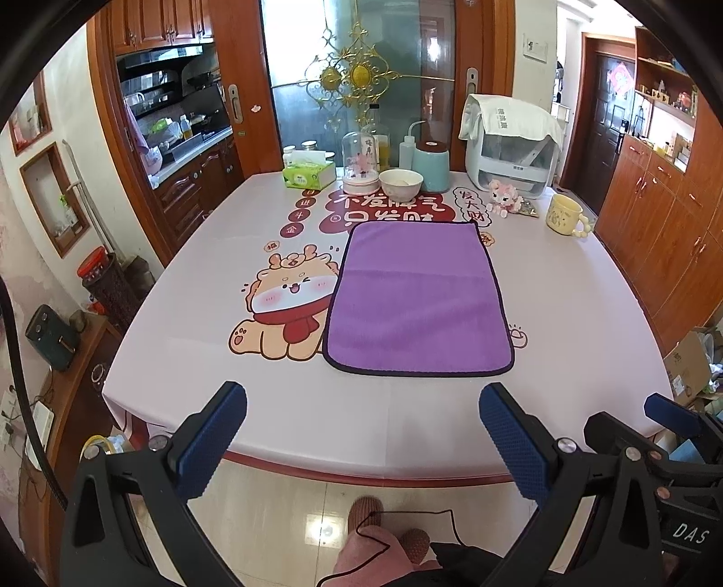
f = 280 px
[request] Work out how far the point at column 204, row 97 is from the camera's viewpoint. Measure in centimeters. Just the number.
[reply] 153.7
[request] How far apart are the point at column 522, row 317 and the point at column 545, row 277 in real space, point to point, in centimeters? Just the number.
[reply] 14.5
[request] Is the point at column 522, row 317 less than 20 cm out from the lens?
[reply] no
